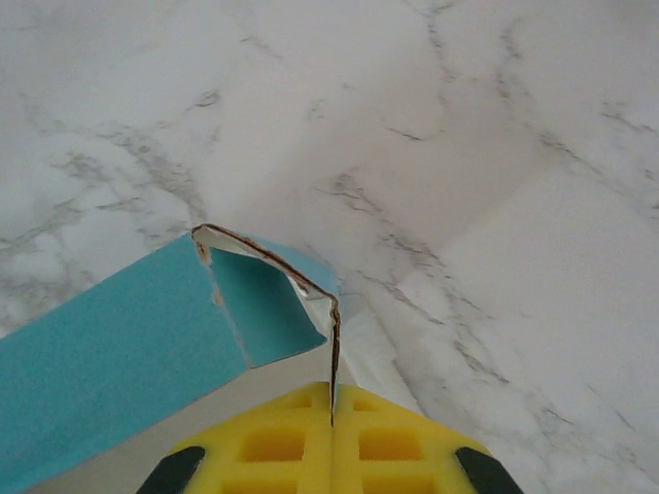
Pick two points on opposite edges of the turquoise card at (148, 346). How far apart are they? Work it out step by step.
Real size: about 2.8 cm
Edge pixels: (114, 276), (179, 409)
Size in the image = sqrt((179 - 114)^2 + (409 - 276)^2) = 148 px
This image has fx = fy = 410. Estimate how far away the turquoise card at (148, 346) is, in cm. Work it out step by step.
Depth = focal length * real size / size in the image = 410 * 2.8 / 148 = 7.8 cm
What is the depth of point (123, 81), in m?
0.221
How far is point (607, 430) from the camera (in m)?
0.178
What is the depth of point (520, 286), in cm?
18.6
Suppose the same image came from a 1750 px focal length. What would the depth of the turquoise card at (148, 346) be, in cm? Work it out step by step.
Depth = focal length * real size / size in the image = 1750 * 2.8 / 148 = 33.1 cm
